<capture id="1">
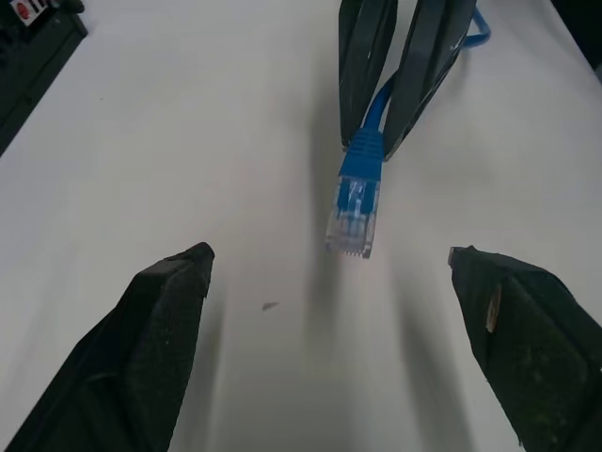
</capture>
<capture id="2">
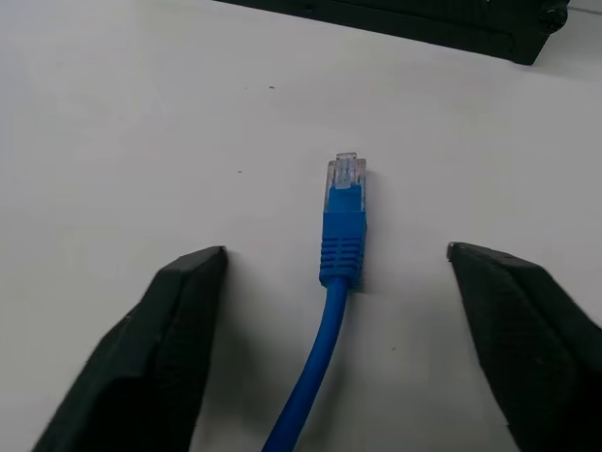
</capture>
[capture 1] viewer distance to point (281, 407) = 12.5 cm
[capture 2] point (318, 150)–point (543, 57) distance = 11.0 cm
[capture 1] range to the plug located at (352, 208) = 9.7 cm
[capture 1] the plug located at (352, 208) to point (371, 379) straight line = 6.6 cm
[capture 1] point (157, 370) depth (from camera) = 6.7 cm
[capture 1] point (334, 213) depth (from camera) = 9.7 cm
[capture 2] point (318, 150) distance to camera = 12.8 cm
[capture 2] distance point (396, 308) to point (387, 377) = 1.7 cm
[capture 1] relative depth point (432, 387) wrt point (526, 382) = 5.7 cm
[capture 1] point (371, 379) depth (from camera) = 12.8 cm
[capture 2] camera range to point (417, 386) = 8.7 cm
